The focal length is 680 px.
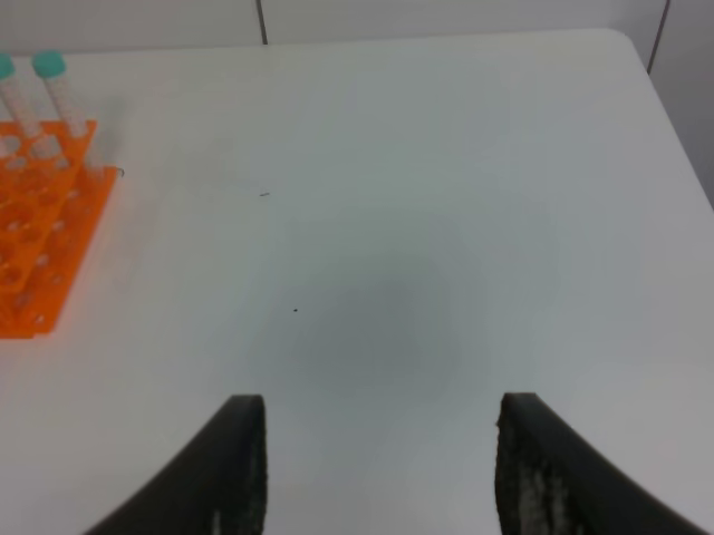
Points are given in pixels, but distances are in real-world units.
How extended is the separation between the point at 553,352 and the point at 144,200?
33.2 cm

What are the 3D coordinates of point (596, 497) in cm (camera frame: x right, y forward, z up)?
(2.9, 8.3, -2.8)

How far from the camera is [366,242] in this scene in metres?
0.501

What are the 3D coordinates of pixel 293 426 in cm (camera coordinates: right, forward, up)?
(-3.9, 40.3, -9.3)

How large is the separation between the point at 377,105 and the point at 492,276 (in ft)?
0.732

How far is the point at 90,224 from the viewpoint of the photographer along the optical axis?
1.689 feet

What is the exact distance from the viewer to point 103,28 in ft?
2.221

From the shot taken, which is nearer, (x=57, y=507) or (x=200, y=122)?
(x=57, y=507)

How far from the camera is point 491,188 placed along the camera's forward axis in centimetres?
53.6

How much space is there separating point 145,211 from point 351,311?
0.634 ft

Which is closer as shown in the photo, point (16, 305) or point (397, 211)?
point (16, 305)

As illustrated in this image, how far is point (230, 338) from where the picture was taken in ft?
1.470

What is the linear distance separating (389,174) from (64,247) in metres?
0.251

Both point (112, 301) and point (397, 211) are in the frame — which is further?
point (397, 211)

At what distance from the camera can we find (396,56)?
670mm

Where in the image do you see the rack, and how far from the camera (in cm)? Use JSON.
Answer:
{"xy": [34, 256], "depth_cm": 43.7}

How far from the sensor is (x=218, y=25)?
677 mm

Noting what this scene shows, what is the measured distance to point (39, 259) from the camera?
1.514 ft
